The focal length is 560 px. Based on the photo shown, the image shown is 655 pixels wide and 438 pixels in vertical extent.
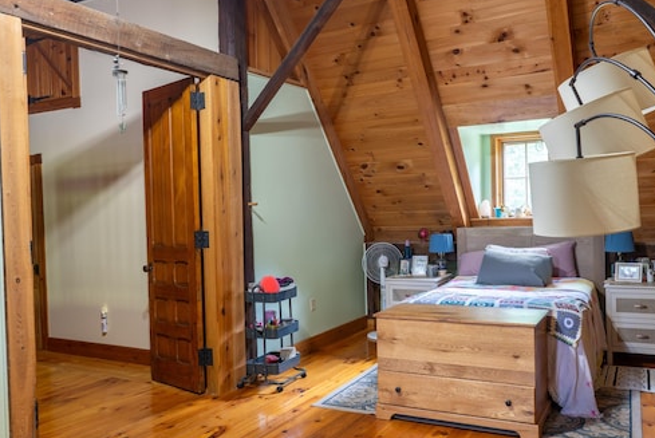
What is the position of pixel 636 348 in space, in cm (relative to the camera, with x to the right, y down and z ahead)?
(248, 104, 436)

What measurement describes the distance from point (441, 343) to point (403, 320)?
267mm

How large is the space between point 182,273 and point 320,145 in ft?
6.29

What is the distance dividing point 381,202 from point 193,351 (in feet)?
8.45

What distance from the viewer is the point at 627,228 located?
1.16 metres

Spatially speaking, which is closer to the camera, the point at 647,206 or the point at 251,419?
the point at 251,419

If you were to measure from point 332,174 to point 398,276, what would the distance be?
119 centimetres

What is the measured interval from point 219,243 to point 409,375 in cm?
160

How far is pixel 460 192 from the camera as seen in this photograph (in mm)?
5220

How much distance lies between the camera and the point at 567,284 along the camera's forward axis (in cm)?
442

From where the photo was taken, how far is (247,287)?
4272 millimetres

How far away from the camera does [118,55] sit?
3.33 m

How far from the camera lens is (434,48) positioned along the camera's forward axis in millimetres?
4389

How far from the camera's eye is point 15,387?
2.80 meters

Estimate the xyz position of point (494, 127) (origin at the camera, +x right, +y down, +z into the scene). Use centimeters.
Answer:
(168, -91, 555)

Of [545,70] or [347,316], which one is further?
[347,316]

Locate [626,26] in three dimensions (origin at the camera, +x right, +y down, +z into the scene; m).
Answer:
(2.04, -1.32, 3.73)

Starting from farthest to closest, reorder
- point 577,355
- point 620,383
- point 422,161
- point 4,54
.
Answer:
point 422,161
point 620,383
point 577,355
point 4,54

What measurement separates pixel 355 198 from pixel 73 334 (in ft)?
9.73

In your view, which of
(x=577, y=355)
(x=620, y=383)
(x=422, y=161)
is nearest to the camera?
(x=577, y=355)

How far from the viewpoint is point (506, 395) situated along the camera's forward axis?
3.08m

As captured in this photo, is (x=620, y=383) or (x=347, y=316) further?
(x=347, y=316)

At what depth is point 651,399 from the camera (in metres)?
3.58
